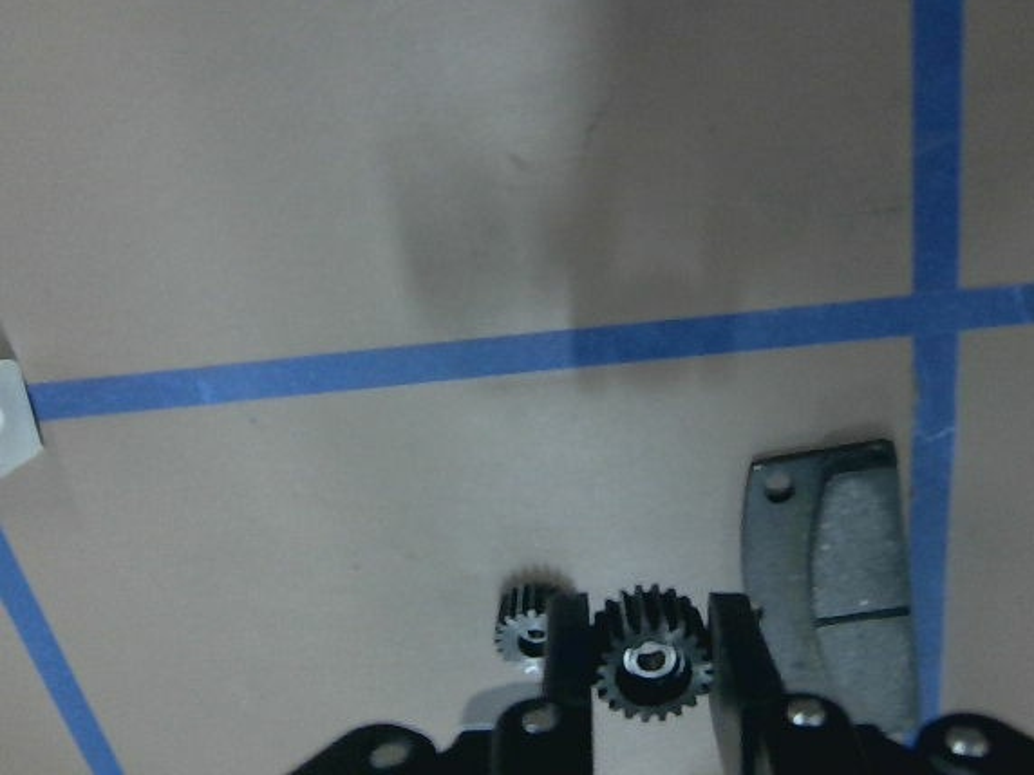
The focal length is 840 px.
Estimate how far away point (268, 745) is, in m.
0.248
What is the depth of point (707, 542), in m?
0.216
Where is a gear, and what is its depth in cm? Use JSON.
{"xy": [648, 631], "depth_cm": 14.2}
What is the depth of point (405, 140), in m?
0.176
